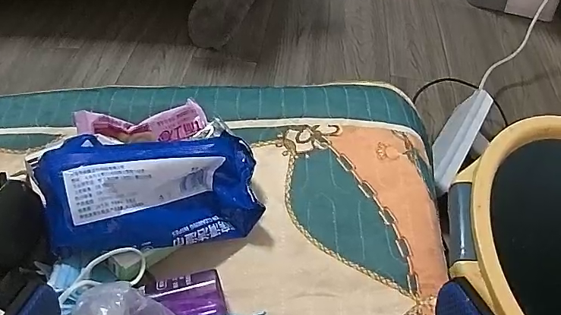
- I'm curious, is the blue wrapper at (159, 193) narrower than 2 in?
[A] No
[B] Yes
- A
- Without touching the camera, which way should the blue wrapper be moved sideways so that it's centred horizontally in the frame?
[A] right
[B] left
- A
